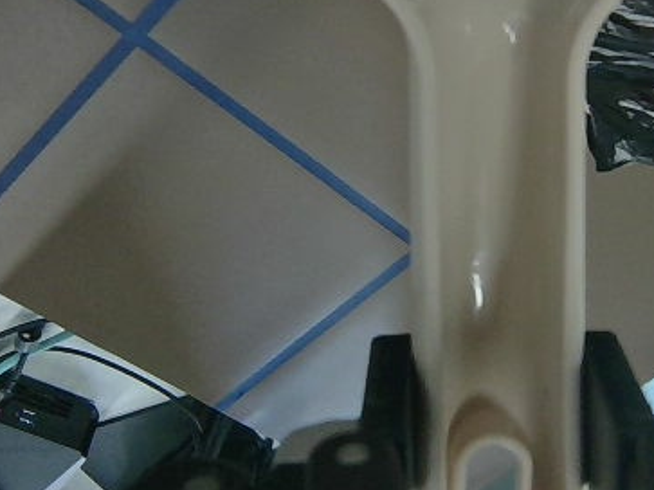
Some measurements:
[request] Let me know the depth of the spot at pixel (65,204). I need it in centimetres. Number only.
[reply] 58.3
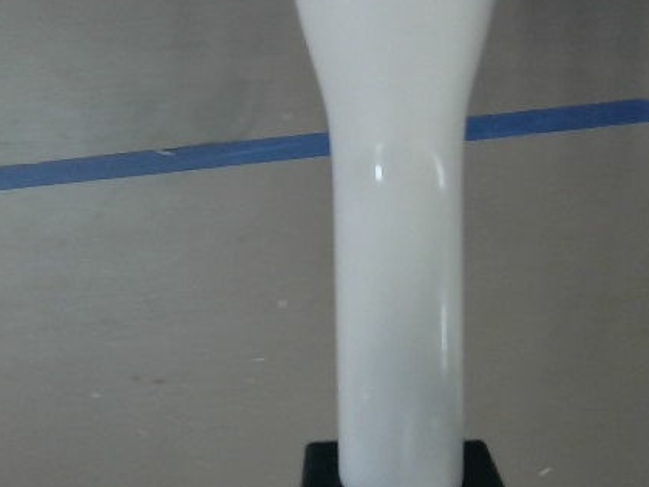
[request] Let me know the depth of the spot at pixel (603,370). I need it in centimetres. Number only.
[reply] 33.9
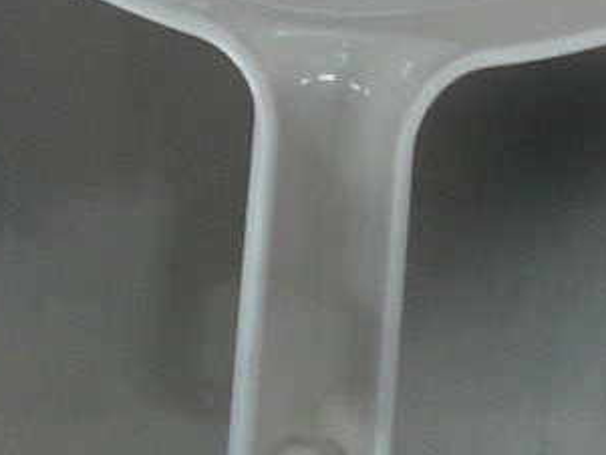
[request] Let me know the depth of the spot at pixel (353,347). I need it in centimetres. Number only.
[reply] 17.7
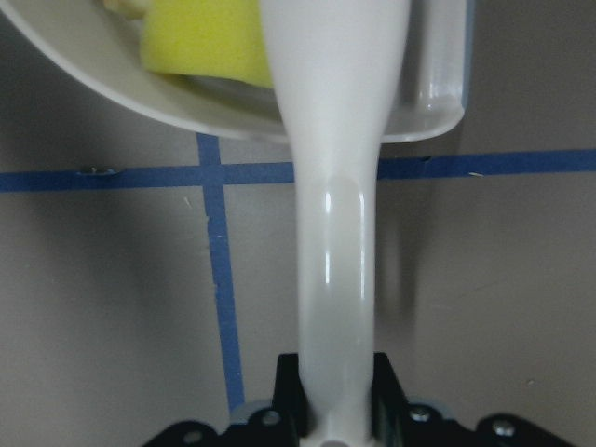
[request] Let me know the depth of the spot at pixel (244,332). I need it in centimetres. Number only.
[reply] 23.0
